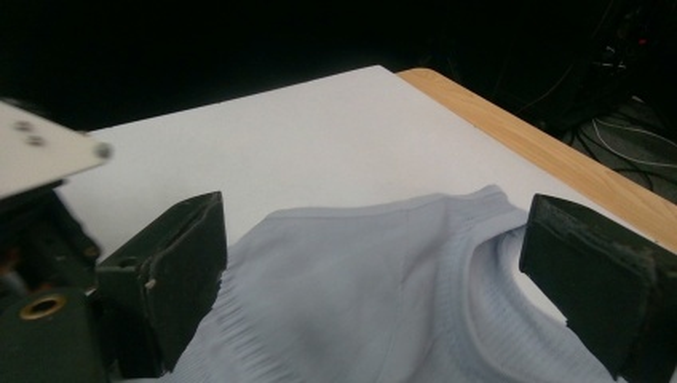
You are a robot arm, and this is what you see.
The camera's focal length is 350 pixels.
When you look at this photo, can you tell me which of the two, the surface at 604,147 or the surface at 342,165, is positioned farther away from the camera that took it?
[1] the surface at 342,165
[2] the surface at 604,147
2
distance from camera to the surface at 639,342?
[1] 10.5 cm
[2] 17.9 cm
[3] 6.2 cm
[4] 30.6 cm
3
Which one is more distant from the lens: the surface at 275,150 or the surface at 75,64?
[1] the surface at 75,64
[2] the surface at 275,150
1
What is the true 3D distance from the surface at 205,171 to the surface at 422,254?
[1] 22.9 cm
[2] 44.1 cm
1
